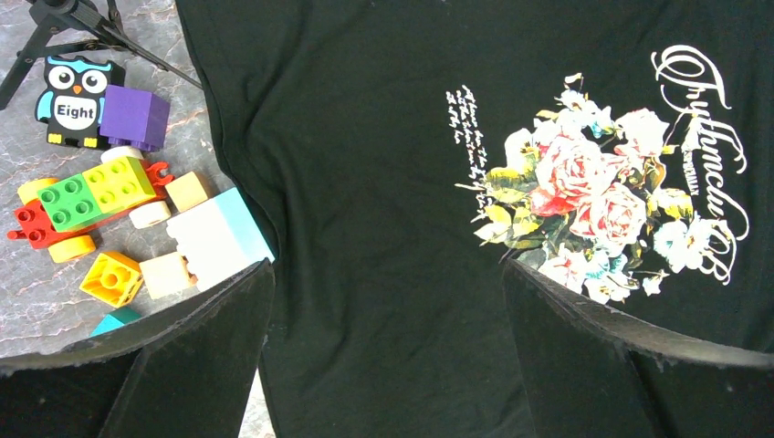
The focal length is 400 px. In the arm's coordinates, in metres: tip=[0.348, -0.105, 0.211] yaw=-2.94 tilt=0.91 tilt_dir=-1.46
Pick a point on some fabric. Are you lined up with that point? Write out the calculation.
Fabric: pixel (541, 130)
Spot straight below the gripper: (366, 246)
Error right in the picture ≈ 0.161 m
Error up in the picture ≈ 0.104 m
Picture right, in the arm's axes = (cos(yaw), sin(yaw)) = (cos(-2.94), sin(-2.94)) = (-0.980, -0.200)
Picture up, in the arm's axes = (-sin(yaw), cos(yaw)) = (0.200, -0.980)
Move = error right · picture right + error up · picture up = 0.161 · (-0.980, -0.200) + 0.104 · (0.200, -0.980) = (-0.137, -0.134) m
New position = tip + move = (0.348, -0.105) + (-0.137, -0.134) = (0.211, -0.239) m
Distance to move = √((-0.137)² + (-0.134)²) = 0.192 m
Lined up (within 0.02 m)? 0.192 ≥ 0.02, so no
